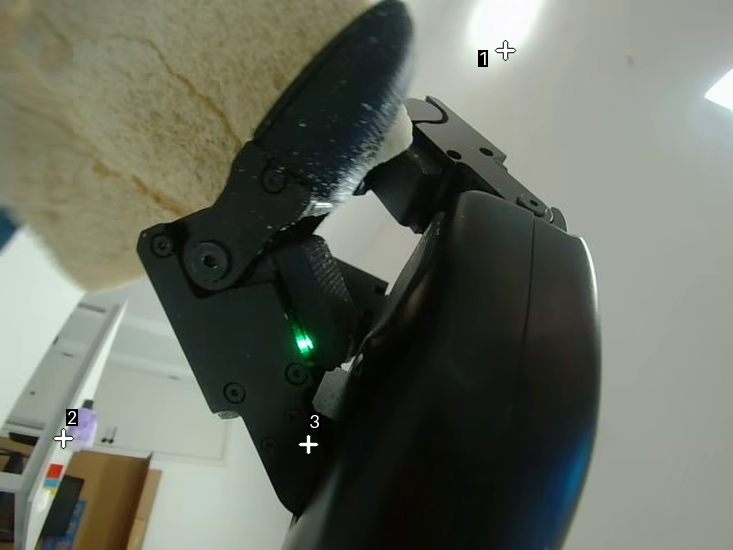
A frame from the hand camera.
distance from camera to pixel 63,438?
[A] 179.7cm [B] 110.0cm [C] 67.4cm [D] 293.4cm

B

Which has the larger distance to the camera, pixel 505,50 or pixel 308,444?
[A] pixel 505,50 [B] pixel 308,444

A

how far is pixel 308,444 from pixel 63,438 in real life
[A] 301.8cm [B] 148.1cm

B

